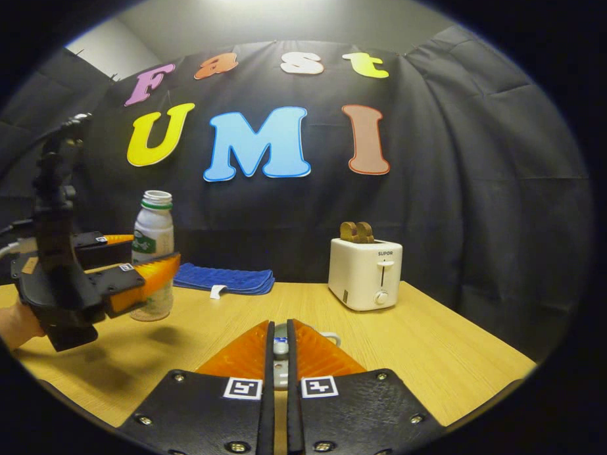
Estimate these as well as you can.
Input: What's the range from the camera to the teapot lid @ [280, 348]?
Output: Approximately 3.8 inches
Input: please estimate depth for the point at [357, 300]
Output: Approximately 15.8 inches
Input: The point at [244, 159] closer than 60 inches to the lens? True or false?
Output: True
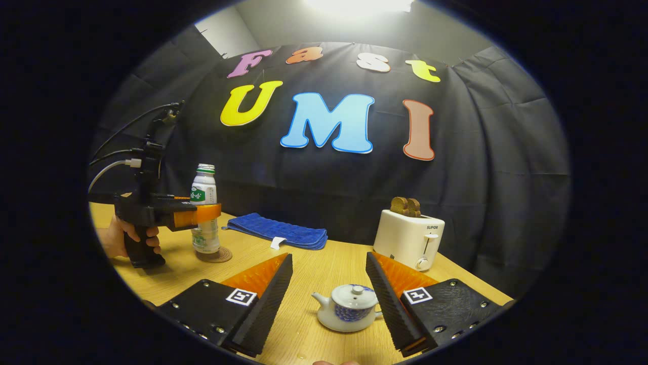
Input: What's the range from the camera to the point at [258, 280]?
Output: Approximately 3.4 inches
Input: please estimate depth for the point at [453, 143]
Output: Approximately 20.4 inches
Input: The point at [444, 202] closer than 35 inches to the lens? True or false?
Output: True
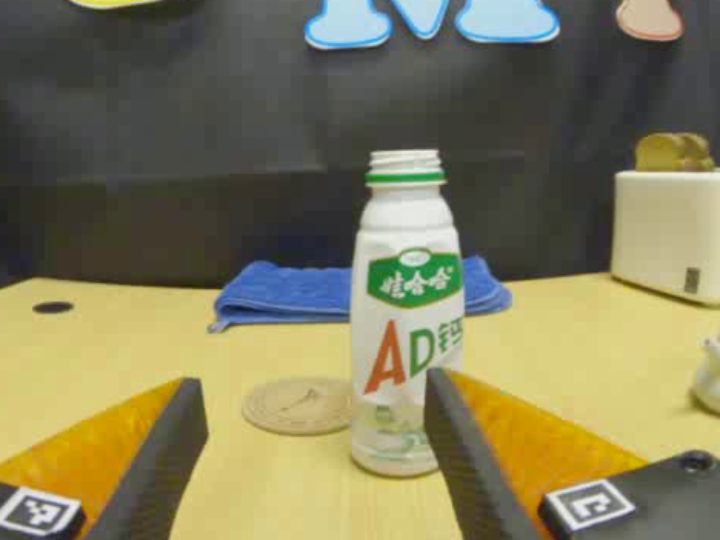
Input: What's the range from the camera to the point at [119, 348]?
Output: Approximately 19.1 inches
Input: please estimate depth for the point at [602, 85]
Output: Approximately 25.1 inches
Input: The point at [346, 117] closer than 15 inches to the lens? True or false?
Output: False
